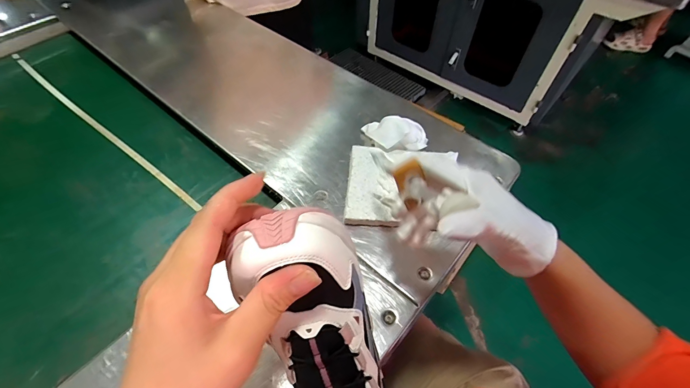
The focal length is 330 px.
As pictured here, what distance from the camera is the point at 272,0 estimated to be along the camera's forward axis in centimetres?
86.3

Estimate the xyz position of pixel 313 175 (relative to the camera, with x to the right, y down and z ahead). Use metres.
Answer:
(-0.048, -0.029, 0.505)

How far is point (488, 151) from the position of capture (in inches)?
21.04

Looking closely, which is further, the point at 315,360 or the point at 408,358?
the point at 408,358

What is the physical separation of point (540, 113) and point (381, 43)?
0.904 meters

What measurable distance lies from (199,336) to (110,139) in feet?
1.895

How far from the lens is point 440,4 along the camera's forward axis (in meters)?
1.473

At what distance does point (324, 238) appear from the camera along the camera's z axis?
19.7 cm

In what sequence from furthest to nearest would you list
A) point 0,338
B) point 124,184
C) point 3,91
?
point 3,91
point 124,184
point 0,338

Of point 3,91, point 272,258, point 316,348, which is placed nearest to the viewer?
point 272,258

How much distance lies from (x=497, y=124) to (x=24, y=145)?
1886mm

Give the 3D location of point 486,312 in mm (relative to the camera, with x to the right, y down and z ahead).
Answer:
(505, 424, 1170)

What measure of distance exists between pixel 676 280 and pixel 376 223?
2.921ft

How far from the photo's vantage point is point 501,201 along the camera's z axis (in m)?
0.267

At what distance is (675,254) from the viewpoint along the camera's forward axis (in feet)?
2.531

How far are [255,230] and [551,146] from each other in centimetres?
199.4

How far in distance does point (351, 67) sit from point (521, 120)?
3.213 feet

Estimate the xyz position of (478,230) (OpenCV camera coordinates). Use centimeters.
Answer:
(9.4, 2.6, 23.3)

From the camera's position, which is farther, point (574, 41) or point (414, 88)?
point (414, 88)

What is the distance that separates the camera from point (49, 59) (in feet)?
2.535

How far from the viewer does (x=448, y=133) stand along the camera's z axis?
1.787 ft

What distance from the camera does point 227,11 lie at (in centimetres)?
81.9

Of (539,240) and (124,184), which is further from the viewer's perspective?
(124,184)
